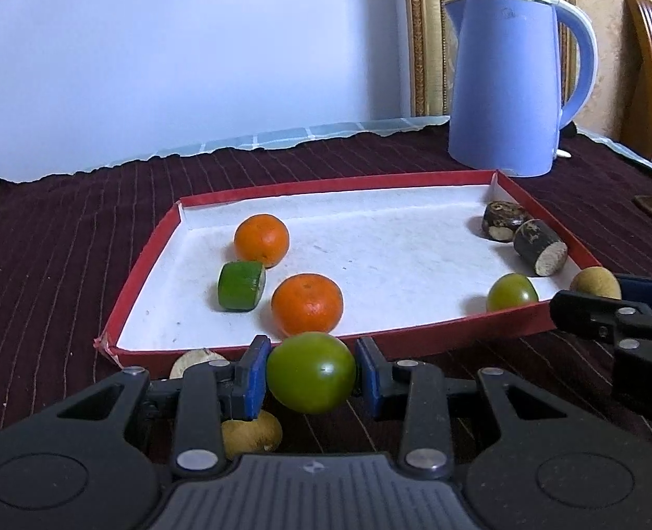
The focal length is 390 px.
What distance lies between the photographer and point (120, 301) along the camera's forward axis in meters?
0.229

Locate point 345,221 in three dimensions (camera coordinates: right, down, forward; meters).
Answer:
(0.018, -0.039, 0.357)

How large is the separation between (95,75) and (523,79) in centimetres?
91.1

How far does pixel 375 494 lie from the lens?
0.054 m

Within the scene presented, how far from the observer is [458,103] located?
45.6 centimetres

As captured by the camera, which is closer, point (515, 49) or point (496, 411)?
point (496, 411)

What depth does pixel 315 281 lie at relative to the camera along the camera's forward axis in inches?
9.41

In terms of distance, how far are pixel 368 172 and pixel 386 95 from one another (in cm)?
48.8

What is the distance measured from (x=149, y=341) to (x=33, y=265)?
0.227 meters

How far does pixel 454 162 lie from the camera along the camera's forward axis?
1.597 ft

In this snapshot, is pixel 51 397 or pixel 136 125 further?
pixel 136 125

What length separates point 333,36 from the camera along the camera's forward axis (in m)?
0.765

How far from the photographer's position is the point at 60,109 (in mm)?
781

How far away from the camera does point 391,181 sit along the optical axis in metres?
0.360

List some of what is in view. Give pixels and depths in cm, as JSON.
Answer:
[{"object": "white floor", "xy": [182, 278], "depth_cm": 30.1}, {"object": "dark maroon ribbed cloth", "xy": [30, 238], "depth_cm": 38.8}, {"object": "round green fruit", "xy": [310, 371], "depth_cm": 12.8}]

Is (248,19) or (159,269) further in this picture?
(248,19)

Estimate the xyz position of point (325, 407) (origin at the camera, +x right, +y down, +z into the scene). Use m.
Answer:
(0.000, 0.049, 0.129)

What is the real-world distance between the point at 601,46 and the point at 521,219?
0.856 meters
